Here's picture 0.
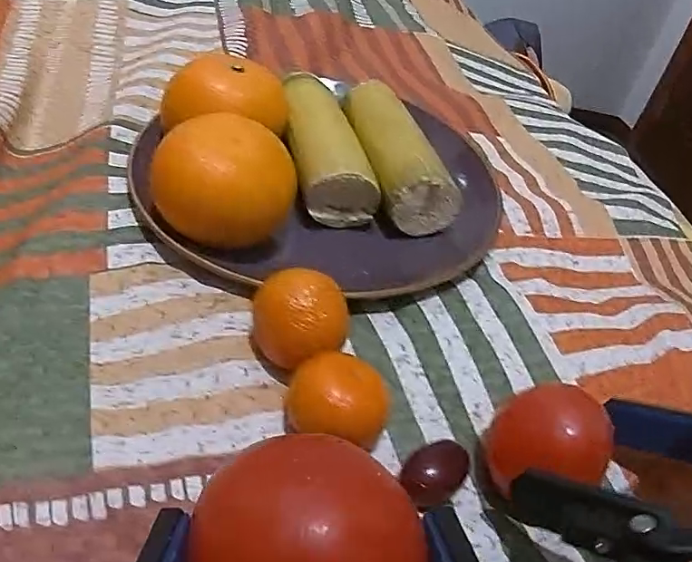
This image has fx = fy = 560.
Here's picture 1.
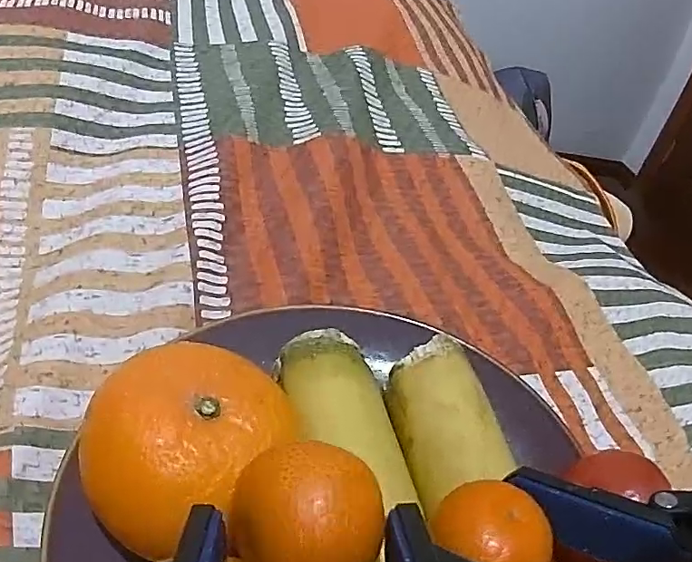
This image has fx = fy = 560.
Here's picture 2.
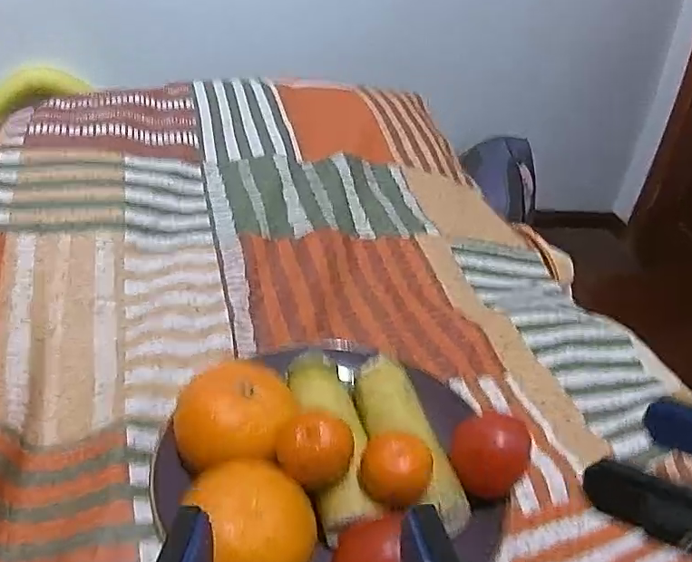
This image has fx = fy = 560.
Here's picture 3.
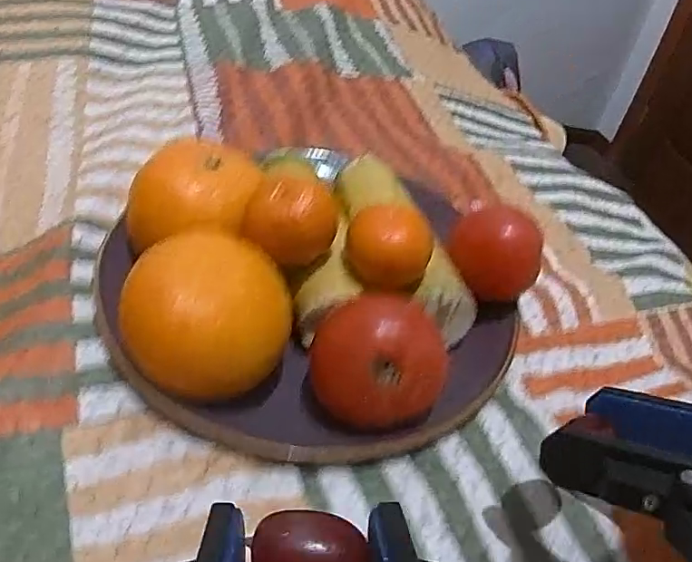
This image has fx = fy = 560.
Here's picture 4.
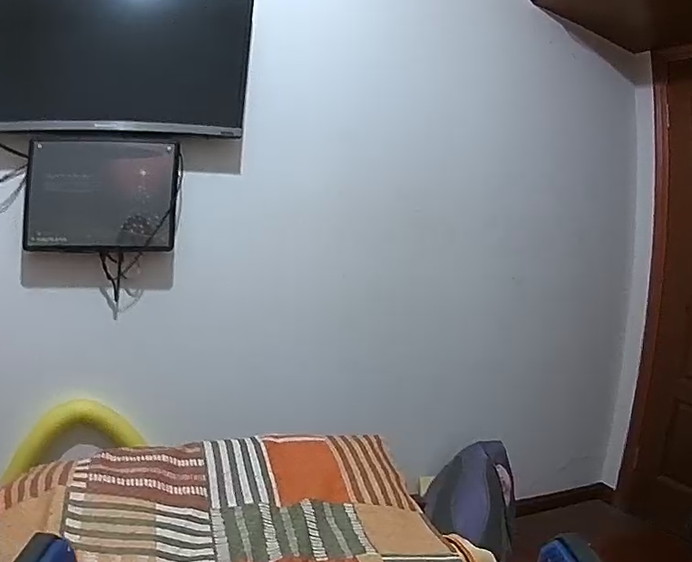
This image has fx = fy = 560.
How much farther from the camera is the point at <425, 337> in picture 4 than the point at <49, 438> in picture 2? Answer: 1.494 m
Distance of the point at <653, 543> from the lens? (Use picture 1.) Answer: 0.114 m
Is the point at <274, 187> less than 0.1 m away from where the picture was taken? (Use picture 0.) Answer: no
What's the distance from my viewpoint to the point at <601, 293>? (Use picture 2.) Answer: 1.816 m
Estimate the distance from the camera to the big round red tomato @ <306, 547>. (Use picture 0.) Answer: 0.087 m
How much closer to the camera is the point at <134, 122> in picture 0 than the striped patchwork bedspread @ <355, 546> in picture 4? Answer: 0.381 m
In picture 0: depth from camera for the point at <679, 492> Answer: 0.189 m
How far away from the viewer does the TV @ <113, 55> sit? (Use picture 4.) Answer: 1.281 m
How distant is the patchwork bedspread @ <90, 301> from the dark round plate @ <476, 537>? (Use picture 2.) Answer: 0.304 m
